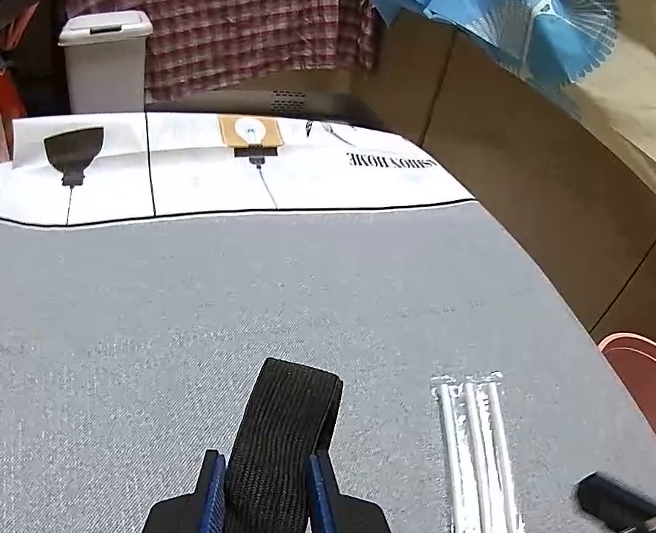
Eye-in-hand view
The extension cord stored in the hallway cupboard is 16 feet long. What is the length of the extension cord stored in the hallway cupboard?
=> The extension cord is 16 feet long.
Is the spot at pixel 502,278 nearer the camera than the grey tablecloth at 195,327, or is it the reverse?
=> The grey tablecloth at 195,327.
What's the distance to the black woven strap at 280,460 from the camera position? Give it in inches. Round it.
=> 5 inches.
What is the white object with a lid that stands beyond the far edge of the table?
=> It is a small lidded bin.
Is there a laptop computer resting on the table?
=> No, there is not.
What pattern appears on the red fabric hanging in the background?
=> A checked pattern.
Length of the straight line joining the black woven strap at 280,460 and the spot at pixel 299,358? Give it in inches. Round it.
=> 5 inches.
The white lidded bin at 106,60 is how far from the camera? Give it in inches. Round it.
=> 31 inches.
